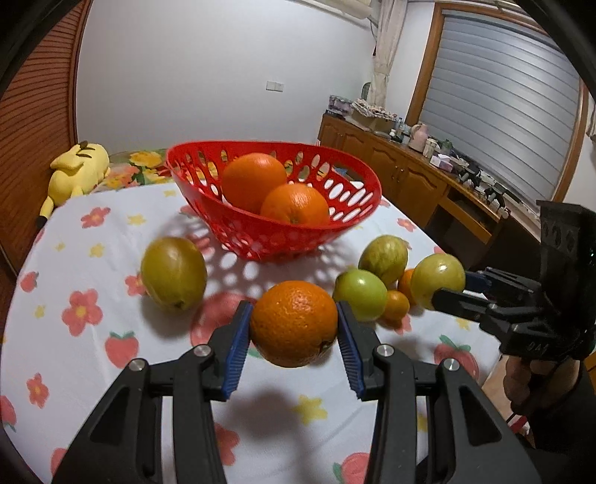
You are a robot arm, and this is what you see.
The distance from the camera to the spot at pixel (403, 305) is 8 inches.
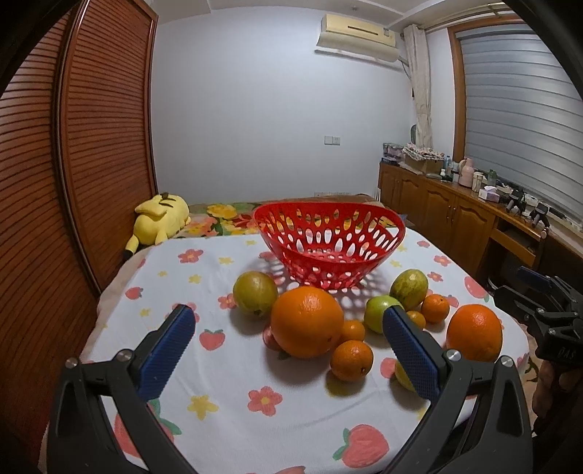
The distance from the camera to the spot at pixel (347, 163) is 89 inches.
